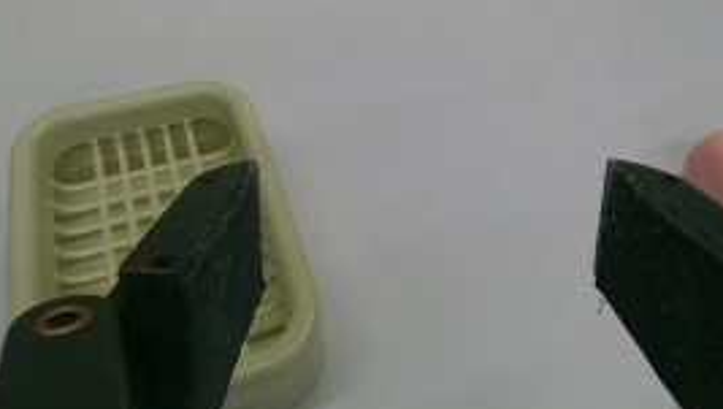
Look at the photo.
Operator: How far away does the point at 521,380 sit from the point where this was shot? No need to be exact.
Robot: 0.20 metres
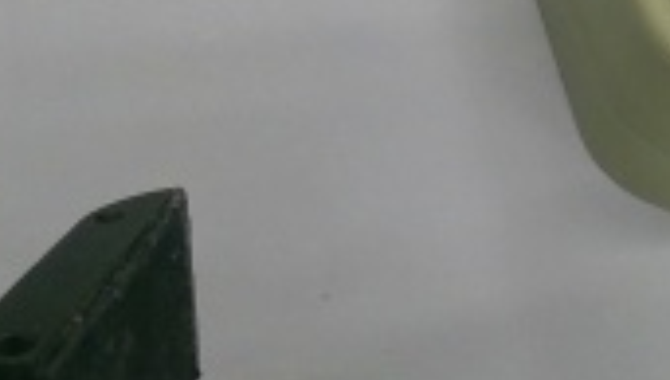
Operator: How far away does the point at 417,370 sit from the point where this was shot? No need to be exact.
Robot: 0.14 metres
